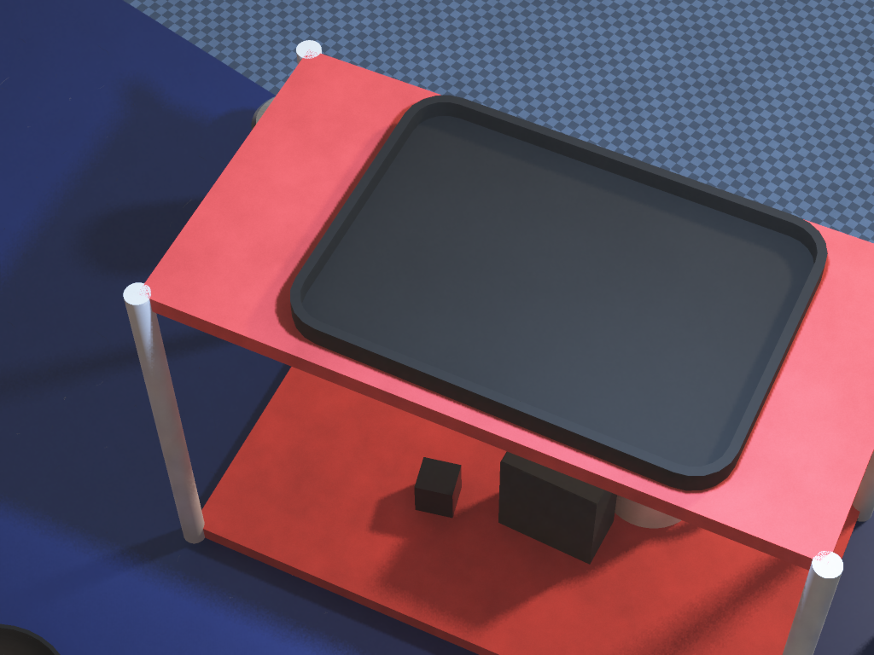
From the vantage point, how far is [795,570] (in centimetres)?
137.1

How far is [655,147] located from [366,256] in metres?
1.68

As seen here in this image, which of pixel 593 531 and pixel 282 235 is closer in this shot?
pixel 282 235

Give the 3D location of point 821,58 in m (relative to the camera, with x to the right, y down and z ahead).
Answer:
(0.598, -0.419, 2.897)

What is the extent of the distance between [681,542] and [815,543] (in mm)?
336

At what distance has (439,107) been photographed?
1.23 m

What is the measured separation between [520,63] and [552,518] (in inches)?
64.73

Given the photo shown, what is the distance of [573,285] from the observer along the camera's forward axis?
115.7 centimetres

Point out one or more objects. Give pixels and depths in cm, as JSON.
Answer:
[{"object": "tray", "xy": [563, 289], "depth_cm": 115.5}, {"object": "box", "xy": [554, 507], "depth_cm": 133.6}]

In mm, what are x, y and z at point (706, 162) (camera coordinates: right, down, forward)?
(402, -246, 2777)

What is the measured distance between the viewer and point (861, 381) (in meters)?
1.12

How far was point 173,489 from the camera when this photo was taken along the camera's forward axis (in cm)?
134.4

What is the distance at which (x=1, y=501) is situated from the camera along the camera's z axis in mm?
1429

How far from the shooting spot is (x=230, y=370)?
4.911ft

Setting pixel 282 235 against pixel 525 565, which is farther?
pixel 525 565

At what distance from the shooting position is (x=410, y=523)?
1398 mm

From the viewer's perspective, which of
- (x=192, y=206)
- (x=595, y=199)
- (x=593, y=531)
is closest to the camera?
(x=595, y=199)

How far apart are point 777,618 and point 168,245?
1.949ft
